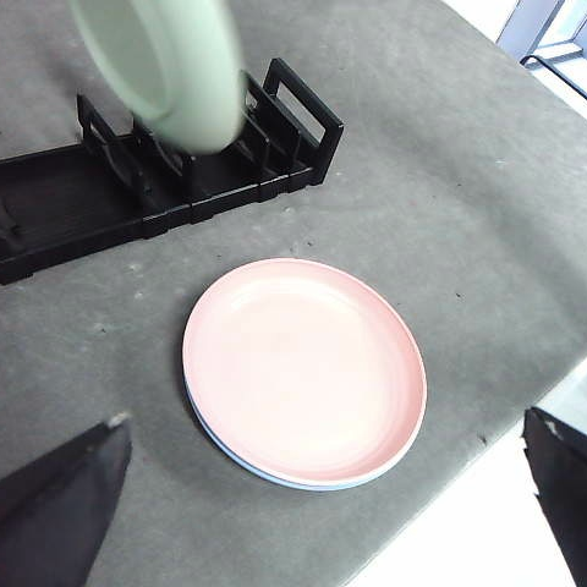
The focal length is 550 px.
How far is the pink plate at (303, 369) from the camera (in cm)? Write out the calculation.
Real size ≈ 19.9 cm
Edge pixels: (186, 329), (422, 417)
Size in the image = √((422 − 186)² + (417 − 329)²) = 252 px
Distance from the camera = focal length × real size ÷ size in the image = 550 × 19.9 ÷ 252 = 43.4 cm
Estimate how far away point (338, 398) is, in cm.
45.6
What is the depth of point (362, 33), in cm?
87.7
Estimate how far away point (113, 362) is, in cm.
42.6
